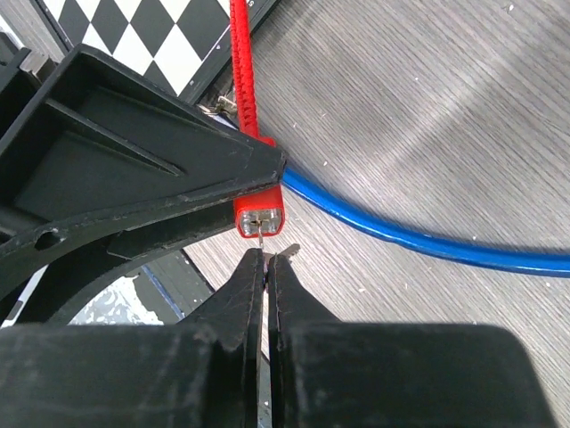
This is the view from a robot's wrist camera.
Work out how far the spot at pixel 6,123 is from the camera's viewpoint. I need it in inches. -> Roughly 5.0 inches.
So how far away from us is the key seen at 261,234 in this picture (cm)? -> Roughly 16.5 centimetres.
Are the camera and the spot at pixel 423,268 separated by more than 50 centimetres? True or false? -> False.
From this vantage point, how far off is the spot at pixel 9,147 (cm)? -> Roughly 11.2 centimetres.
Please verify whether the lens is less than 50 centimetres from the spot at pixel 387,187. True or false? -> True.
